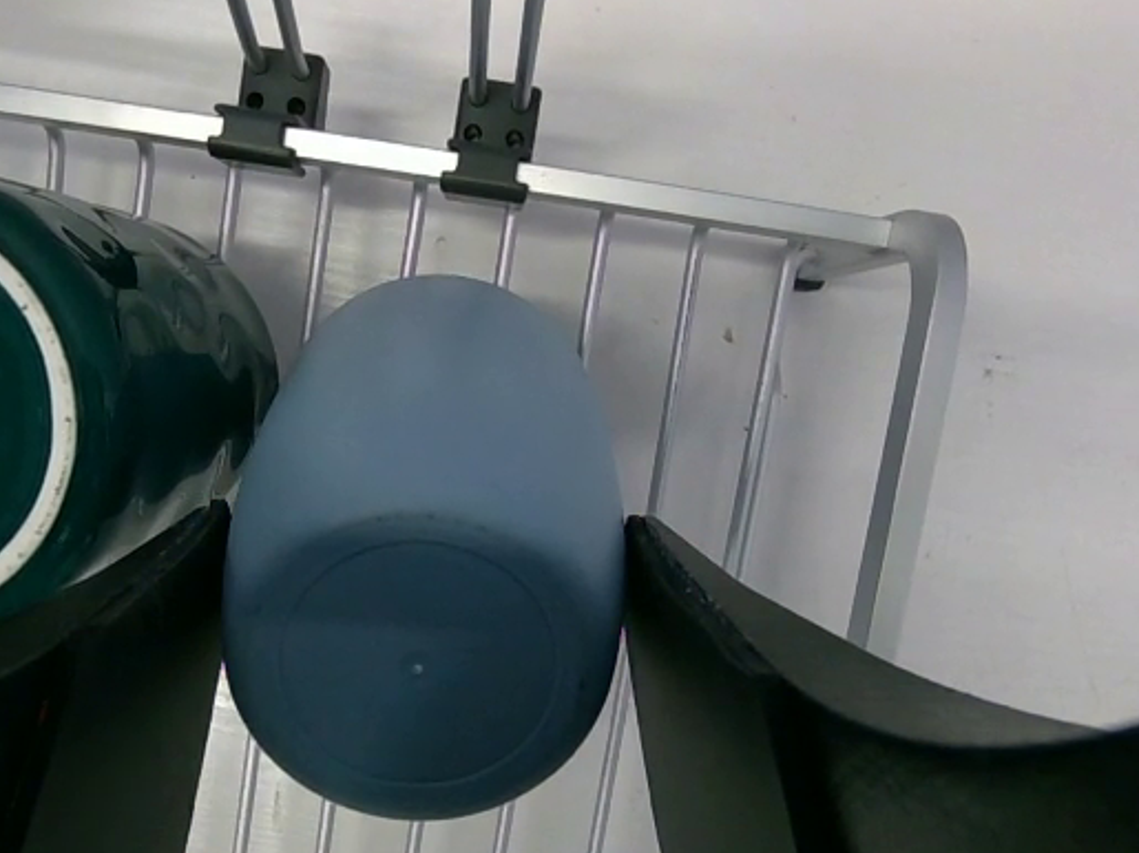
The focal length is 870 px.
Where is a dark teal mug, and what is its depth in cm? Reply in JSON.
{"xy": [14, 376], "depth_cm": 13.7}
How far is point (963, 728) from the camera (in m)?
0.063
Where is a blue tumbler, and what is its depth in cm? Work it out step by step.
Location: (421, 586)
Edge pixels: (231, 548), (622, 548)
Size in pixels = 622 − 231 = 391 px
Actual size ≈ 5.5 cm
Distance = focal length × actual size ÷ size in pixels = 870 × 5.5 ÷ 391 = 12.2 cm
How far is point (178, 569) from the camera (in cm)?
11.6
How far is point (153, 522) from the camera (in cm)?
16.5
